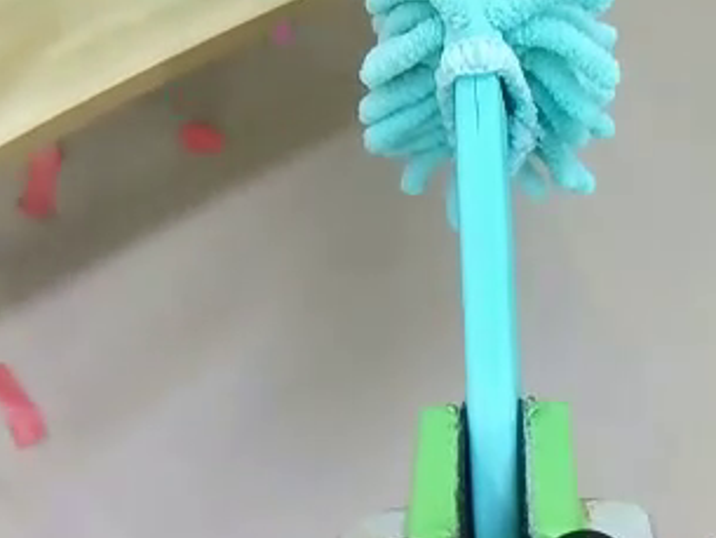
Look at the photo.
Could you work out the distance between the point at [149, 177] and the point at [395, 266] in mm? Number only. -> 153
How far into the scene is the point at [395, 266], counting from the camera in mm? Number only. -> 472
distance the point at [588, 393] and the point at [170, 421]
Use mm. Number only. -> 224
Give me the direct distance from the point at [416, 391] to the point at [578, 62]. Use mm. Number only. -> 308
Compute the depth of the point at [170, 421] in camera coordinates. Use mm. Number only. -> 437
Is the camera closer to the point at [416, 391] than to the point at [578, 62]? (yes/no) -> no
How far off is the point at [588, 393] from whoever took this picture in mm? Number only. -> 449
How far back from the lens is the point at [149, 177] in mm? Number only. -> 487
